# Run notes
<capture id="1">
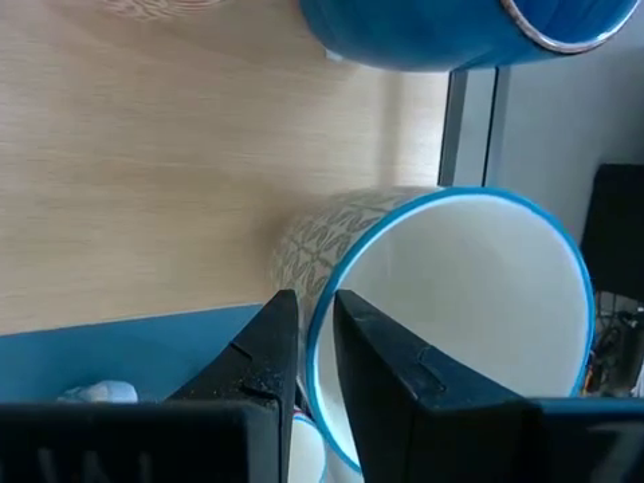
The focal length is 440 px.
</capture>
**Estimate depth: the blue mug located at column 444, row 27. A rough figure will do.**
13 cm

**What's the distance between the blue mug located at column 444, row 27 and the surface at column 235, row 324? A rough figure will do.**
15 cm

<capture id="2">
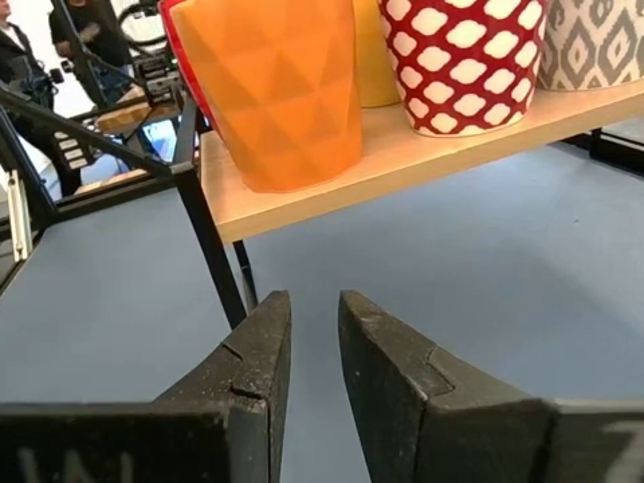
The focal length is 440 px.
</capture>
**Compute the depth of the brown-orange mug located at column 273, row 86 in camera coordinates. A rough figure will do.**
19 cm

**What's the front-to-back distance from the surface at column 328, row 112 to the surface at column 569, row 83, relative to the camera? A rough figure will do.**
5 cm

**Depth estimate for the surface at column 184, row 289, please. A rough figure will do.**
41 cm

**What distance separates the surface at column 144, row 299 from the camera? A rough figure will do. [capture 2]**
40 cm

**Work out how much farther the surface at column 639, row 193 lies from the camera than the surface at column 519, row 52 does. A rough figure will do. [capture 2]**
18 cm

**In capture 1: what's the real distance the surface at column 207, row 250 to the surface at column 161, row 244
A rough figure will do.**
2 cm

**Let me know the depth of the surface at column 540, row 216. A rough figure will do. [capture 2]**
40 cm

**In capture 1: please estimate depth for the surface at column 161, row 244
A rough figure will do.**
18 cm

